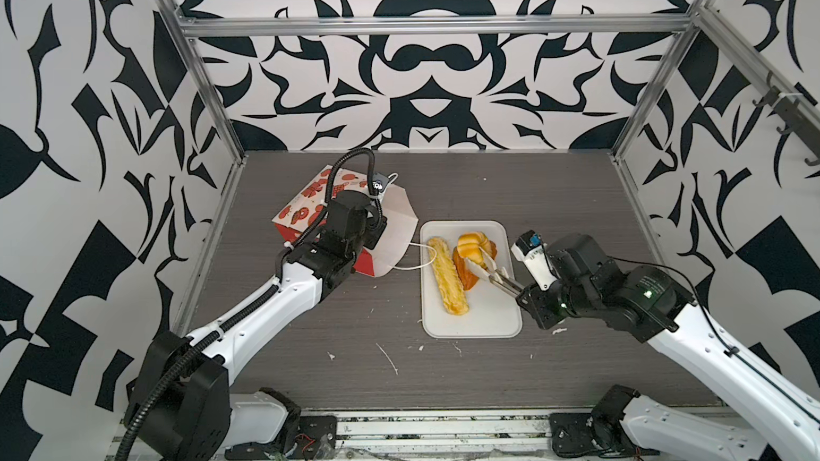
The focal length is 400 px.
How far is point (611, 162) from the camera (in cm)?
123.0
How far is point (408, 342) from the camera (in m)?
0.87
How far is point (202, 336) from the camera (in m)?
0.45
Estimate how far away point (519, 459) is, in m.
0.73
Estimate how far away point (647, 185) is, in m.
1.15
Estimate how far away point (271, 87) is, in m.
1.10
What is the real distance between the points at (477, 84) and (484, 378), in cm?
73.3
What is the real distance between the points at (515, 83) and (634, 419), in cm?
81.1
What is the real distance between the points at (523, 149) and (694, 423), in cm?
84.5
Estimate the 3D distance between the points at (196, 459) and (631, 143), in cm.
127.0
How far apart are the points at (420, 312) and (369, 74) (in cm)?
62.6
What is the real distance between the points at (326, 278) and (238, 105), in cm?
76.4
